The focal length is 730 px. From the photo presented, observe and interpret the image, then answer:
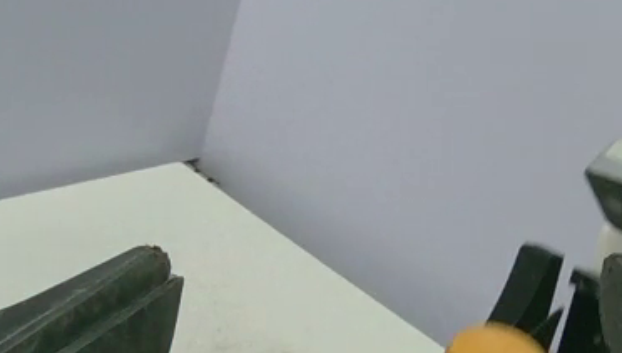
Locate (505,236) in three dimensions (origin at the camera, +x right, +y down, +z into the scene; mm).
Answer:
(239, 74, 861)

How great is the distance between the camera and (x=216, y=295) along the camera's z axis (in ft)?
2.79

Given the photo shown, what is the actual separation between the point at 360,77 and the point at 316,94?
7.6 cm

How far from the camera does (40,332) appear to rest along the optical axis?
4.02 inches

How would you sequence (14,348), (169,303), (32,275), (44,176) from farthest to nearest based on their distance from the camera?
(44,176), (32,275), (169,303), (14,348)

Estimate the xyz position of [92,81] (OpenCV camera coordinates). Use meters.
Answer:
(-0.261, -0.116, 0.925)

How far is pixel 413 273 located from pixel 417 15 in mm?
333

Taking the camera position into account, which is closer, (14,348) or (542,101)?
(14,348)

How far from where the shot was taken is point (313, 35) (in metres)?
0.99

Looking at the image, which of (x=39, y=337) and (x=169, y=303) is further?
(x=169, y=303)

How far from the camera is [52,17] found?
2.755 ft

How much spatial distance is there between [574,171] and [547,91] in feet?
0.32

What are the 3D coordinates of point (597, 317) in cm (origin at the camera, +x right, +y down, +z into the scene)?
(13.4, 6.6, 32.3)

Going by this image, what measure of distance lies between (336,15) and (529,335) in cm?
69.7

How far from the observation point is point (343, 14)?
95.3 cm

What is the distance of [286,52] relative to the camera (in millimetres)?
1022

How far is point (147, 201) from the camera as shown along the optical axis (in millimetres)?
987

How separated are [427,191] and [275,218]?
0.867 feet

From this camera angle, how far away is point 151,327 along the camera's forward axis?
13.9 cm

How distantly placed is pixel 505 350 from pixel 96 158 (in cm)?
82.6

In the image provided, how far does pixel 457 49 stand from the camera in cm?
86.0

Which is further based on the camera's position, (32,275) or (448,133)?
(448,133)

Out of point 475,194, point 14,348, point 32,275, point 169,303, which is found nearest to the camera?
point 14,348
